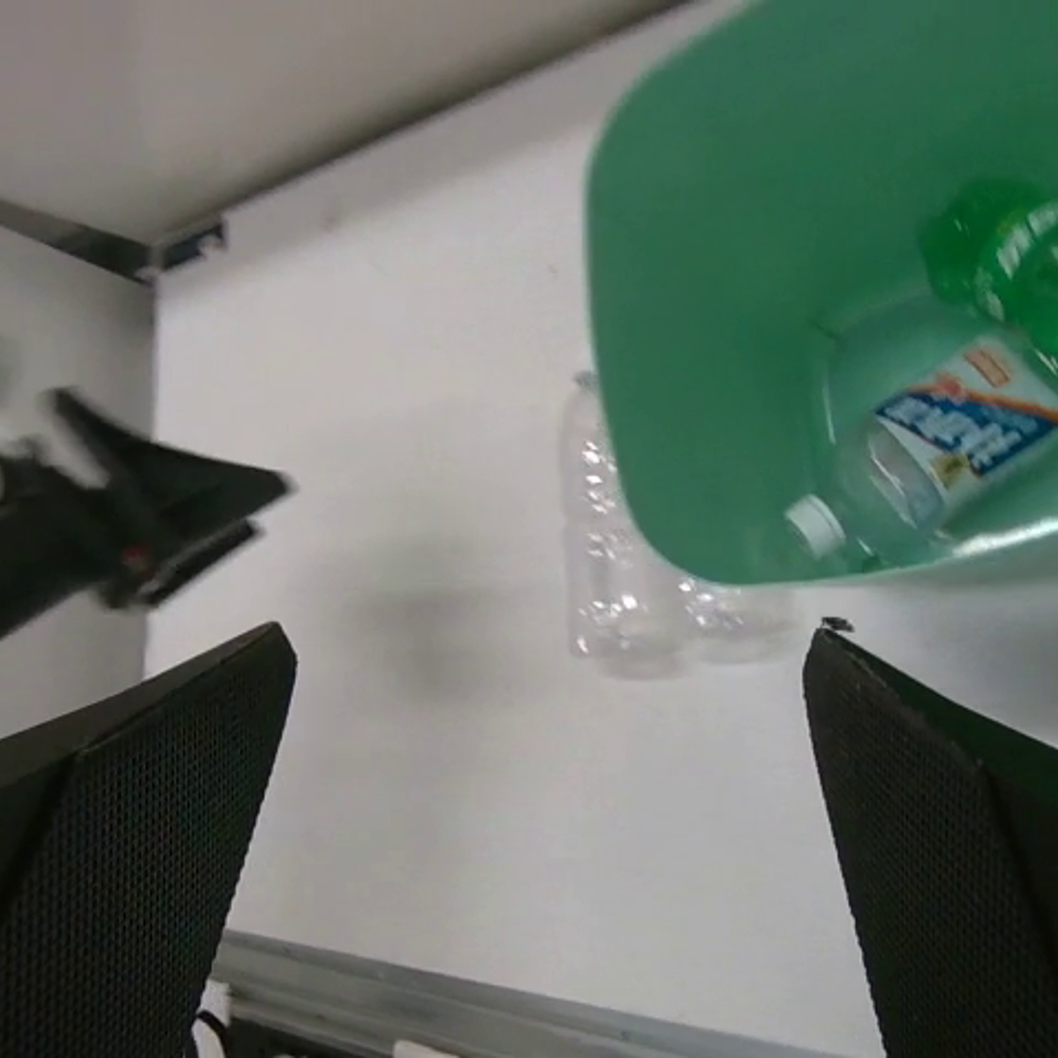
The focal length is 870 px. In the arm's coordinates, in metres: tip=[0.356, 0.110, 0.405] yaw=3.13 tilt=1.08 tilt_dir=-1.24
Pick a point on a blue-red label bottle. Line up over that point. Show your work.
Blue-red label bottle: at (940, 452)
Going straight down, the gripper lands at: (944, 629)
Gap right in the image ≈ 0.017 m
Gap up in the image ≈ 0.082 m
Image right, in the arm's axes = (cos(yaw), sin(yaw)) = (cos(3.13), sin(3.13)) = (-1.000, 0.012)
Image up, in the arm's axes = (-sin(yaw), cos(yaw)) = (-0.012, -1.000)
Move = gap right × image right + gap up × image up = 0.017 × (-1.000, 0.012) + 0.082 × (-0.012, -1.000) = (-0.018, -0.082) m
New position = tip + move = (0.356, 0.110) + (-0.018, -0.082) = (0.338, 0.028) m
Length of the move = √((-0.018)² + (-0.082)²) = 0.084 m
Already lined up (within 0.02 m)? 0.084 ≥ 0.02, so no
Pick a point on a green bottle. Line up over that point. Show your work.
Green bottle: at (1056, 265)
Going straight down, the gripper lands at: (944, 629)
Gap right in the image ≈ 0.070 m
Gap up in the image ≈ 0.147 m
Image right, in the arm's axes = (cos(yaw), sin(yaw)) = (cos(3.13), sin(3.13)) = (-1.000, 0.012)
Image up, in the arm's axes = (-sin(yaw), cos(yaw)) = (-0.012, -1.000)
Move = gap right × image right + gap up × image up = 0.070 × (-1.000, 0.012) + 0.147 × (-0.012, -1.000) = (-0.072, -0.146) m
New position = tip + move = (0.356, 0.110) + (-0.072, -0.146) = (0.284, -0.036) m
Length of the move = √((-0.072)² + (-0.146)²) = 0.163 m
Already lined up (within 0.02 m)? 0.163 ≥ 0.02, so no
